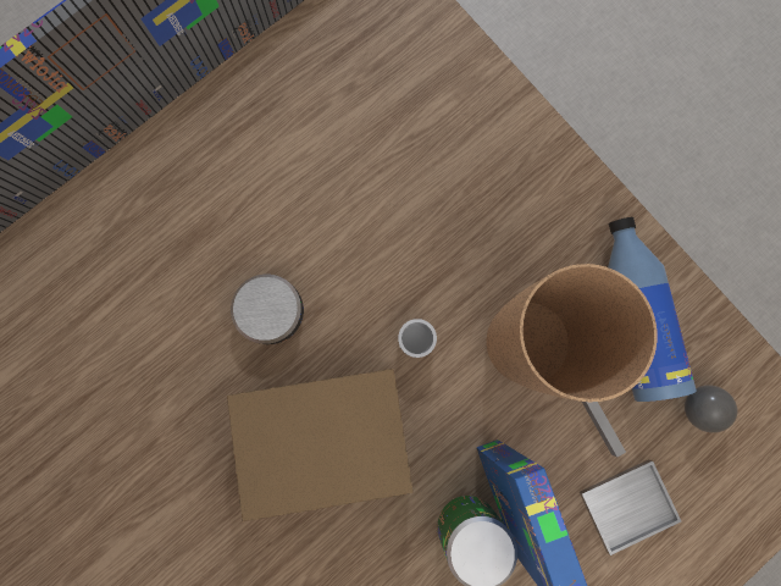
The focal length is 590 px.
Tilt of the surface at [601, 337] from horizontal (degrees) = 87 degrees
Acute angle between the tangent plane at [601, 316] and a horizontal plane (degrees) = 88 degrees
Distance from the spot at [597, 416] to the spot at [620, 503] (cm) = 11 cm
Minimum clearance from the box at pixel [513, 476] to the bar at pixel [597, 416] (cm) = 12 cm
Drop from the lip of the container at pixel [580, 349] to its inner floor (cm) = 22 cm
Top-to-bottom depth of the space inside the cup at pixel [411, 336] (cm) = 4 cm
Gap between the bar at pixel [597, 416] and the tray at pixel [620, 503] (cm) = 2 cm
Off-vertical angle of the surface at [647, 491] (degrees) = 90 degrees
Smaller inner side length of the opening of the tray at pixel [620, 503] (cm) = 7 cm
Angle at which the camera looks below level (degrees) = 83 degrees
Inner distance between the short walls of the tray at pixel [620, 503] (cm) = 9 cm
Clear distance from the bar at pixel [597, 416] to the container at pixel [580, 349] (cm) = 2 cm
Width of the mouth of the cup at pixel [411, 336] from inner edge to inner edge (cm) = 4 cm
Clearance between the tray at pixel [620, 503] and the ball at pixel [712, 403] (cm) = 6 cm
